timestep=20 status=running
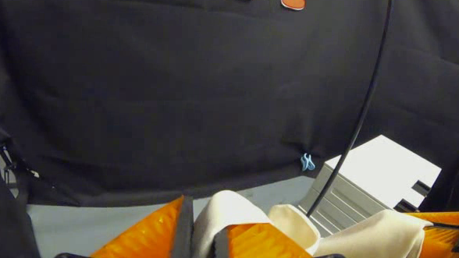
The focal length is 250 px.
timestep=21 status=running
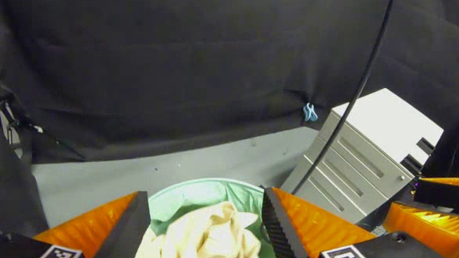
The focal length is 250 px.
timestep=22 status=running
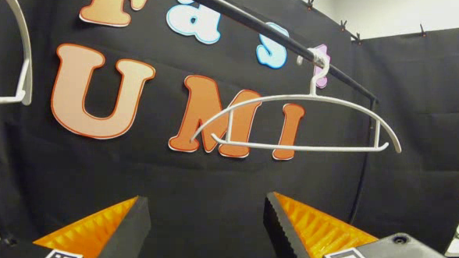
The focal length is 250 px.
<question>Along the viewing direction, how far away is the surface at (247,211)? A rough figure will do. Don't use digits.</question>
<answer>ninety-eight centimetres</answer>
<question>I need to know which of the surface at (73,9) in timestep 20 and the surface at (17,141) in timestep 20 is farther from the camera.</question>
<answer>the surface at (17,141) in timestep 20</answer>
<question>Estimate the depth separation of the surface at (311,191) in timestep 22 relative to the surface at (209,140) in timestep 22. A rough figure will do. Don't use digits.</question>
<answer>twenty-three centimetres</answer>
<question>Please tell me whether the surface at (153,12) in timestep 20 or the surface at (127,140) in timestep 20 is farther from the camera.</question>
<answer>the surface at (127,140) in timestep 20</answer>
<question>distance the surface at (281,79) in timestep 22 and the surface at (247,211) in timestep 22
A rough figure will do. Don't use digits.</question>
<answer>sixty-five centimetres</answer>
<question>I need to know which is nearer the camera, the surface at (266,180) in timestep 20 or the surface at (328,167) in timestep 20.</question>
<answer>the surface at (328,167) in timestep 20</answer>
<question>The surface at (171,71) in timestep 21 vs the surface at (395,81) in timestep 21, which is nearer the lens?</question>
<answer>the surface at (171,71) in timestep 21</answer>
